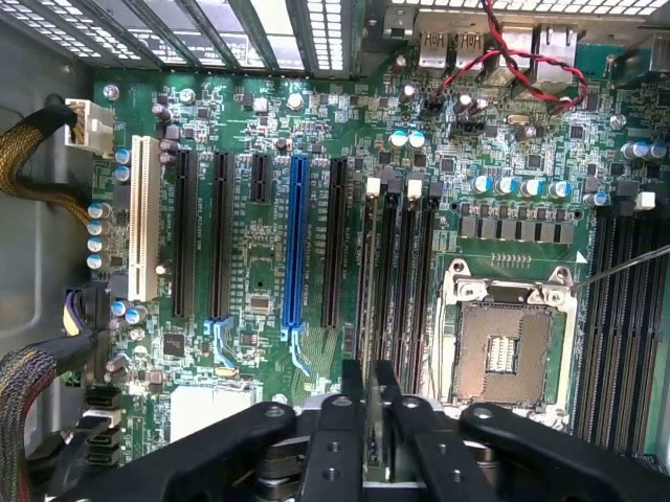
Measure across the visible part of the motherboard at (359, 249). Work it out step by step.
Actual span ~ 27.2 cm
Edges: (91, 267), (595, 234)
Apparent span = sqrt((595 - 91)**2 + (267 - 234)**2) = 505 px
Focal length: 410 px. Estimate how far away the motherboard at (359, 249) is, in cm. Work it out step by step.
Depth = focal length * actual span / apparent span = 410 * 27.2 / 505 = 22.1 cm
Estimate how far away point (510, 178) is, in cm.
21.2
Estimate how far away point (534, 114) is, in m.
0.216
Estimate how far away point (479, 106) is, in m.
0.206
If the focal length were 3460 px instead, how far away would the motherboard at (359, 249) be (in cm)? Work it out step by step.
Depth = focal length * actual span / apparent span = 3460 * 27.2 / 505 = 186.4 cm
